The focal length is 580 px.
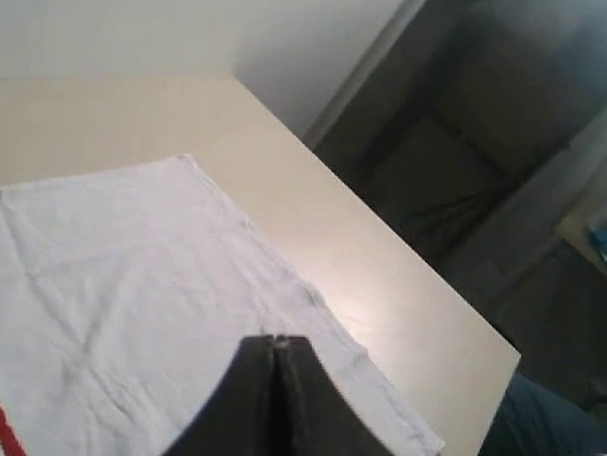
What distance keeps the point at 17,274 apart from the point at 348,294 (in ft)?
1.374

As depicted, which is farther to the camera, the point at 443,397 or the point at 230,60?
the point at 230,60

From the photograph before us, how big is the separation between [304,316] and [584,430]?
2.312 ft

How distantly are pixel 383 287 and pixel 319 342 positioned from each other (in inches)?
7.92

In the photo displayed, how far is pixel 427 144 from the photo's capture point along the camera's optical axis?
254.9 cm

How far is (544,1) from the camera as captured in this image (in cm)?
217.5

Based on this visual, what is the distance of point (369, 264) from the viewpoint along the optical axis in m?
0.872

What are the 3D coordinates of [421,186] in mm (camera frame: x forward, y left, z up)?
(2588, -515, 182)

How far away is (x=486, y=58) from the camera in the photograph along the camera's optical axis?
234.6 centimetres

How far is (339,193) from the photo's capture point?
0.986 meters

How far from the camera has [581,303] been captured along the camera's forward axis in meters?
1.843

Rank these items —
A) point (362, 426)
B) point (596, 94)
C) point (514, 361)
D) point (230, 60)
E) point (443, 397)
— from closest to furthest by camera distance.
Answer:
point (362, 426)
point (443, 397)
point (514, 361)
point (230, 60)
point (596, 94)

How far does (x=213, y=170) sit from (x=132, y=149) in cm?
12.1

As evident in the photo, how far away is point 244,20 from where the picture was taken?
0.992 metres

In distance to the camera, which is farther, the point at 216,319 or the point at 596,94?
the point at 596,94

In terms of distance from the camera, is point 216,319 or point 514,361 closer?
point 216,319

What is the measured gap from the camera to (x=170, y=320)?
0.572 m

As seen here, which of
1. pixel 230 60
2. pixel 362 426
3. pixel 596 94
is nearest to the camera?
pixel 362 426

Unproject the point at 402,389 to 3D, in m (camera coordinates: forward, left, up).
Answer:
(0.707, -0.117, -0.192)

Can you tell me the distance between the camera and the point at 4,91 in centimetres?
68.0

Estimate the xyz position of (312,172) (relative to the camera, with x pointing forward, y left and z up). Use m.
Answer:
(0.987, -0.015, 0.094)

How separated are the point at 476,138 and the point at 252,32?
1.616 metres

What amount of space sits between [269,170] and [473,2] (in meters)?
1.728
